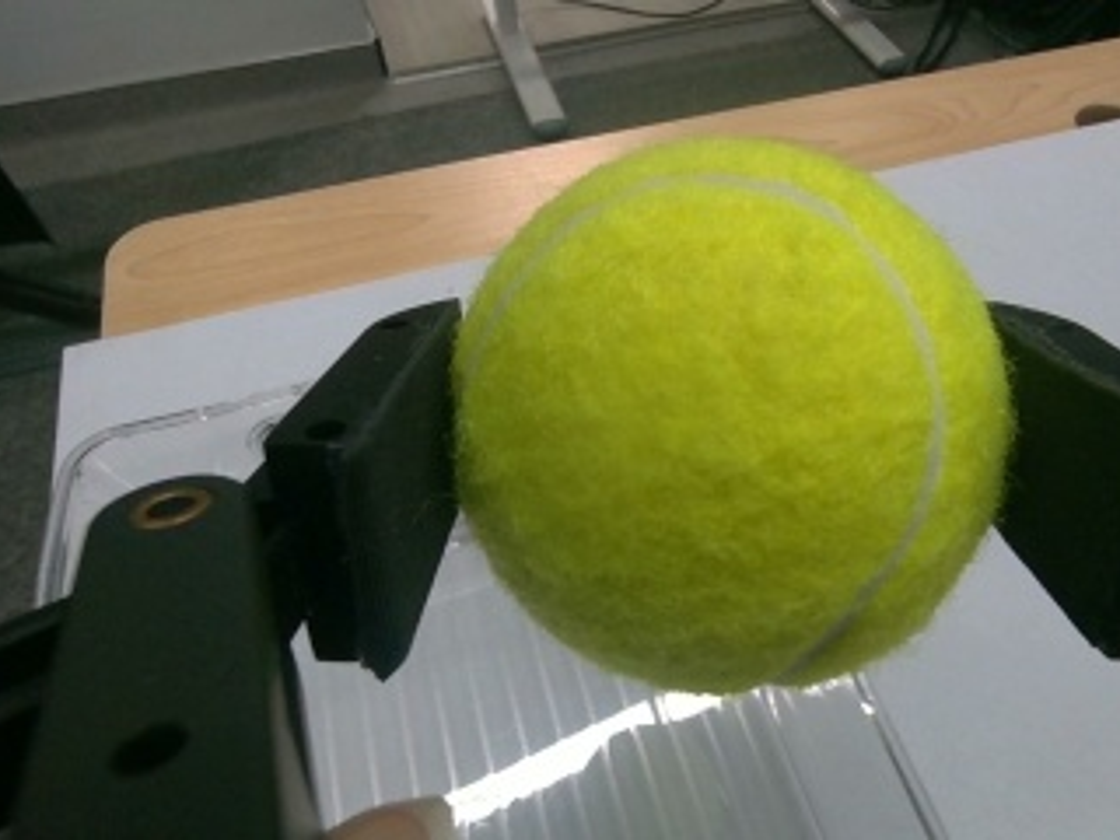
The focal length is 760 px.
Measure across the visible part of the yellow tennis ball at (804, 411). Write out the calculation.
Actual span ≈ 6.7 cm
Opposite edges: (458, 425), (1010, 403)
Span in pixels = √((1010 − 458)² + (425 − 403)²) = 552 px
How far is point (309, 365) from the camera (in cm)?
29.4
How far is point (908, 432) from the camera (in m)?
0.081
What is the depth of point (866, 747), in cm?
21.8
